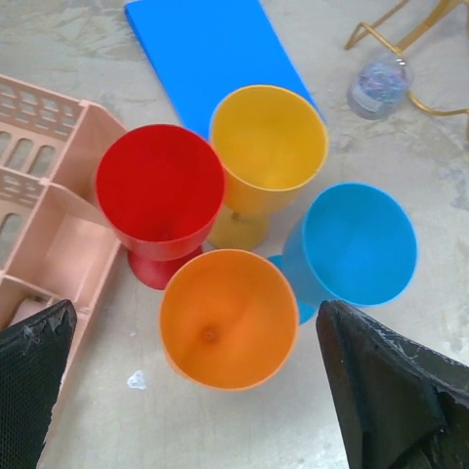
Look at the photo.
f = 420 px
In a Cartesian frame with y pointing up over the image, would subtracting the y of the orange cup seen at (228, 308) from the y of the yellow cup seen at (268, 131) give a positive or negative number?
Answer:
Positive
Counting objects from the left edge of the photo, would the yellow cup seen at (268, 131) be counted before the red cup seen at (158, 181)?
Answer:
No
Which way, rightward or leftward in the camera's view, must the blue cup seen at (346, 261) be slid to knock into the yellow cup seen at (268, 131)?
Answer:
Leftward
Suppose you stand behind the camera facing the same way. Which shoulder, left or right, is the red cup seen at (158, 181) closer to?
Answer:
Left
